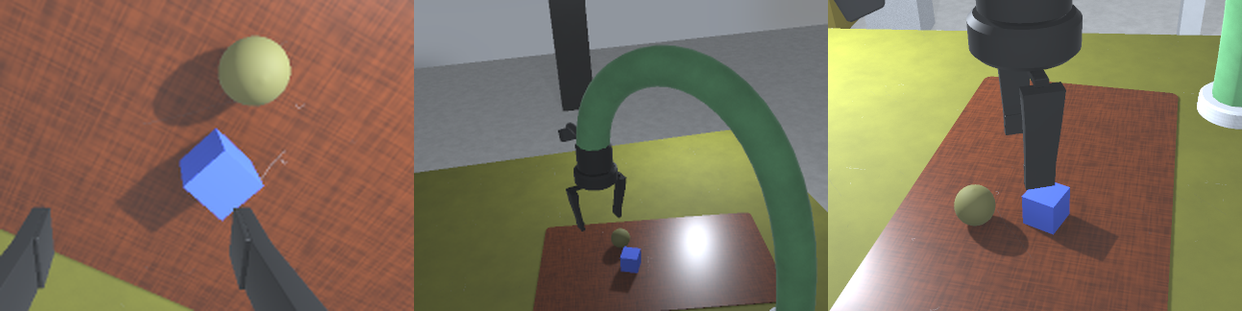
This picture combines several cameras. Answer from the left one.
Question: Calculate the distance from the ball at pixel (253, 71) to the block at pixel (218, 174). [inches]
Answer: 2.6 in.

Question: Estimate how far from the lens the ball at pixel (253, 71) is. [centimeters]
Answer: 21.2 cm.

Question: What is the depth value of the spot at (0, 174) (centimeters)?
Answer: 25.9 cm.

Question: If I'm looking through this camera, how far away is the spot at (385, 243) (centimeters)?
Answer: 32.5 cm.

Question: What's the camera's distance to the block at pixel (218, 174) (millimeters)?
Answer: 242 mm.

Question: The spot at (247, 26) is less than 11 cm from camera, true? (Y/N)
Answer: N.

